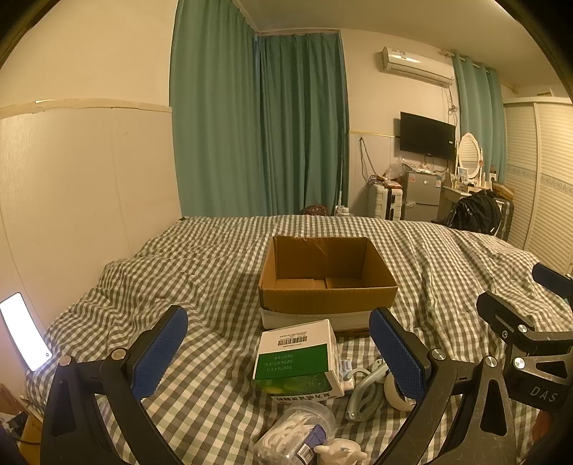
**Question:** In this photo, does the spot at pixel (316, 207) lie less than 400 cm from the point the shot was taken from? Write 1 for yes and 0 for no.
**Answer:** 1

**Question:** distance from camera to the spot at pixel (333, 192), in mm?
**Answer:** The depth is 2389 mm.

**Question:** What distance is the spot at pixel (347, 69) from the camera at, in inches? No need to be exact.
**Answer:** The depth is 69 in.

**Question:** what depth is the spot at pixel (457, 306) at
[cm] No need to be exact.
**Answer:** It's 35 cm away.

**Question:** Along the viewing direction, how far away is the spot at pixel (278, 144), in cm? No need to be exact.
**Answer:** The spot at pixel (278, 144) sits about 227 cm away.

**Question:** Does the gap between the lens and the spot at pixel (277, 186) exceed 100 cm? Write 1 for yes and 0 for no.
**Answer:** 1

